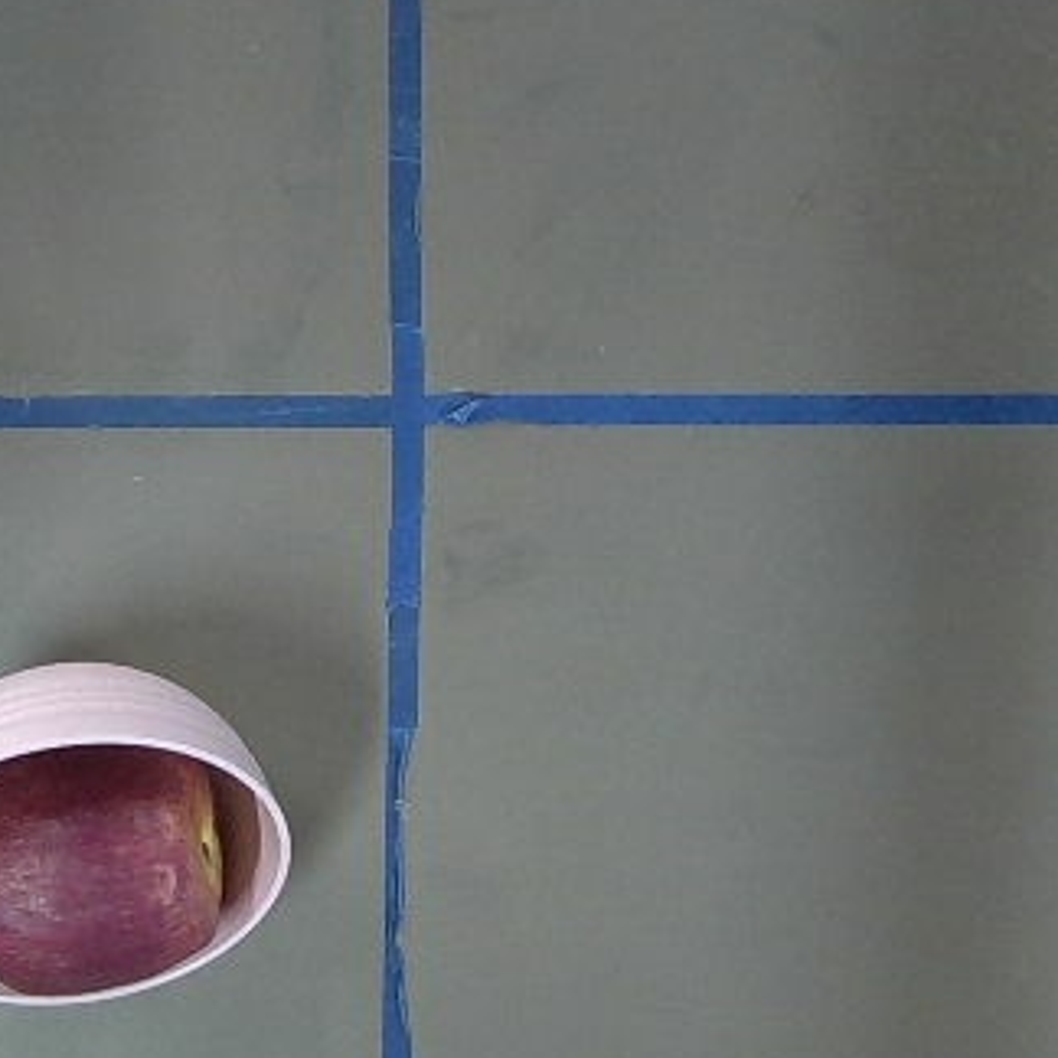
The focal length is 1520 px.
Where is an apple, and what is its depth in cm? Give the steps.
Location: (93, 840)
Endpoints: (72, 750), (109, 982)
Size in pixels = √((109 - 72)² + (982 - 750)²) = 235 px
True size ≈ 6.6 cm
Depth = focal length × true size / size in pixels = 1520 × 6.6 / 235 = 42.7 cm
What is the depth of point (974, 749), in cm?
49.8
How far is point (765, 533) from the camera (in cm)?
48.6
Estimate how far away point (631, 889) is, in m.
0.500
